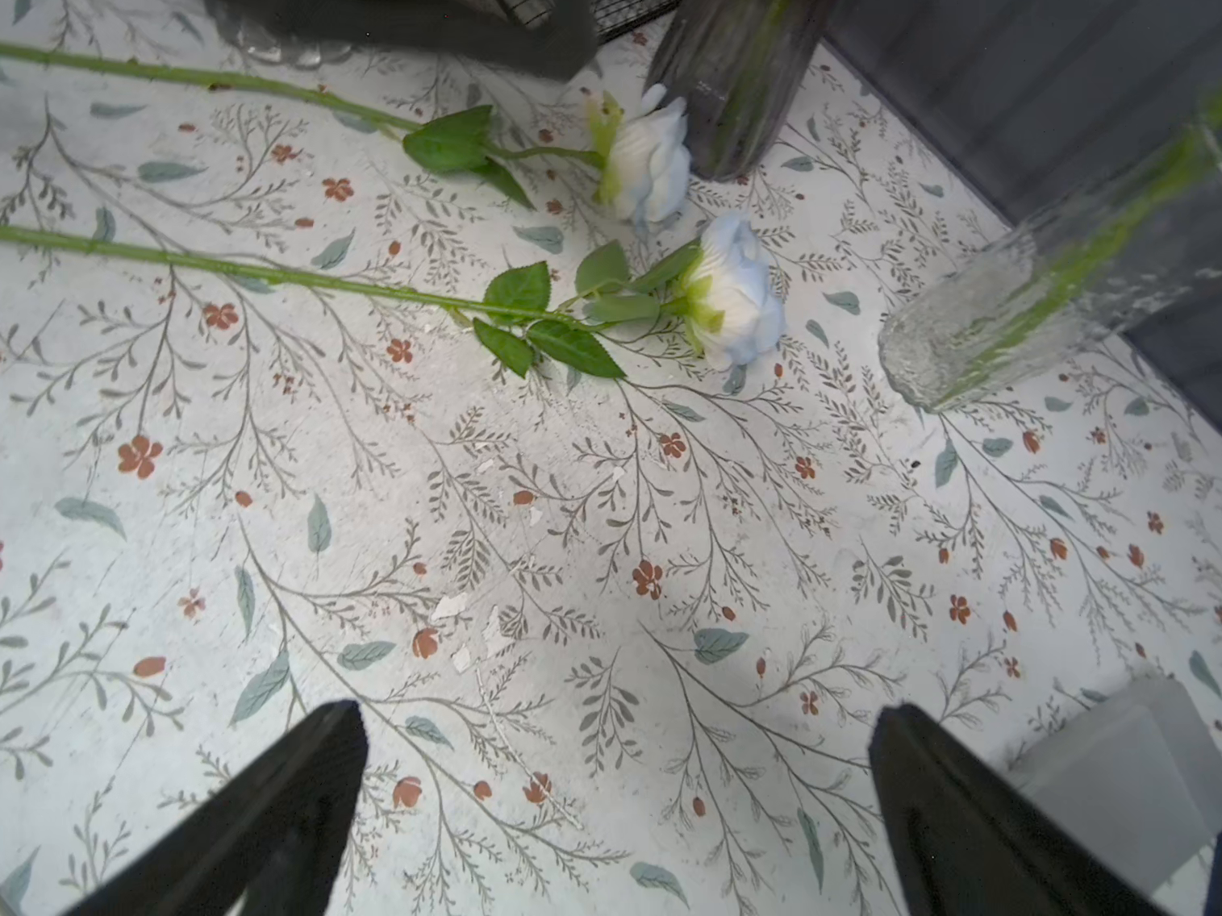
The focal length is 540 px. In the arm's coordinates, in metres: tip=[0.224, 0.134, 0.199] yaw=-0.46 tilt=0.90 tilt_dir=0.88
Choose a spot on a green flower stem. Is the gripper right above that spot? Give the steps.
Green flower stem: at (38, 239)
Going straight down, the gripper lands at: (521, 692)
Offset right in the image ≈ -0.250 m
Offset up in the image ≈ 0.187 m
Image right, in the arm's axes = (cos(yaw), sin(yaw)) = (cos(-0.46), sin(-0.46)) = (0.896, -0.444)
Image up, in the arm's axes = (-sin(yaw), cos(yaw)) = (0.444, 0.896)
Move = offset right · image right + offset up · image up = -0.250 · (0.896, -0.444) + 0.187 · (0.444, 0.896) = (-0.141, 0.279) m
Target = tip + move = (0.224, 0.134) + (-0.141, 0.279) = (0.083, 0.413) m
Length of the move = √((-0.141)² + 0.279²) = 0.313 m
Lined up (within 0.02 m)? 0.313 ≥ 0.02, so no
